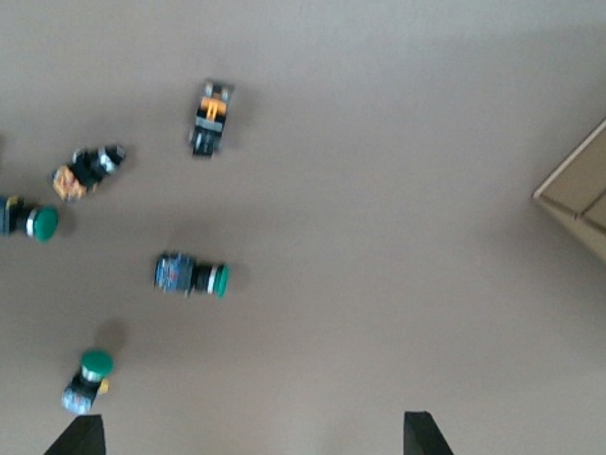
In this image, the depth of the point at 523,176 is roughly 56.2cm.
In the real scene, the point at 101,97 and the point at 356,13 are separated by 27.1cm, point to point.
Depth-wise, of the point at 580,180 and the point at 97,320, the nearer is the point at 580,180.
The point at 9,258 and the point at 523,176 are 58.3cm apart.
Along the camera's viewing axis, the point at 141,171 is 54.3cm out.
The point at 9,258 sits 56.8cm from the camera.
